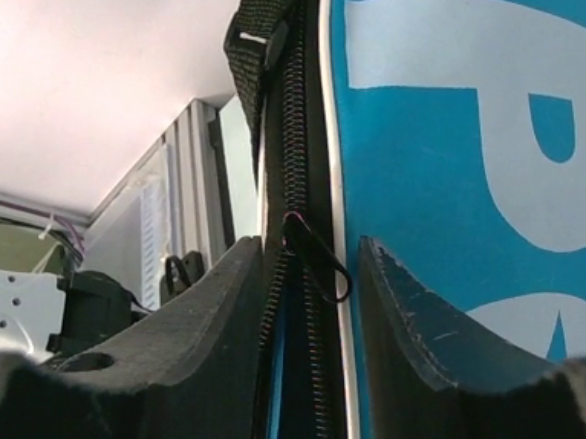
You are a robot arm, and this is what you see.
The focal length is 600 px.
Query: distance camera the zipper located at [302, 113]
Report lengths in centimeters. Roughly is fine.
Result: About 15 centimeters
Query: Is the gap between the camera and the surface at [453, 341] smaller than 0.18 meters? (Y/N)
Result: Y
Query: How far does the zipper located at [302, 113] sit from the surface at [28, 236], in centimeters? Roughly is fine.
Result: About 79 centimeters
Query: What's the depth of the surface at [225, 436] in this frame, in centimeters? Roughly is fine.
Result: About 8 centimeters
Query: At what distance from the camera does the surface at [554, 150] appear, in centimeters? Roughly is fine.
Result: About 19 centimeters
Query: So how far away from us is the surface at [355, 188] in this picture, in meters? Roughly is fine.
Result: About 0.15 meters
